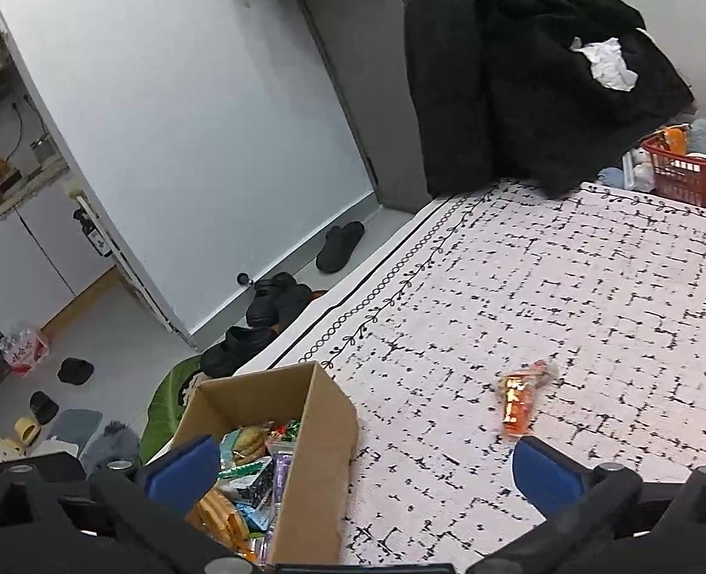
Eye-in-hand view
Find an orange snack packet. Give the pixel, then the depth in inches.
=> (521, 399), 15 inches
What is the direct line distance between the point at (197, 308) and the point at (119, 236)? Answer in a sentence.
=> The point at (197, 308) and the point at (119, 236) are 14 inches apart.
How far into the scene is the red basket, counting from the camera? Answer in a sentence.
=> The camera sees the red basket at a depth of 18 inches.
